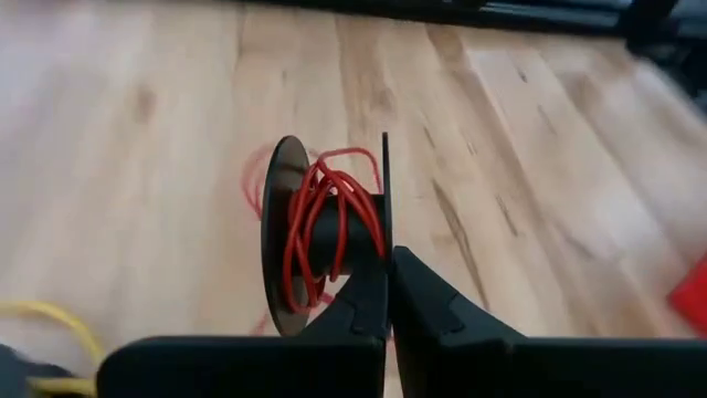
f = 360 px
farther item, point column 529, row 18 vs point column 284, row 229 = Point column 529, row 18.
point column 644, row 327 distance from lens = 208 millimeters.
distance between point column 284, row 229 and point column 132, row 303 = 120 millimeters.
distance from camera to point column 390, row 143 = 269 millimeters.
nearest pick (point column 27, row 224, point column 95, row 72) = Point column 27, row 224.
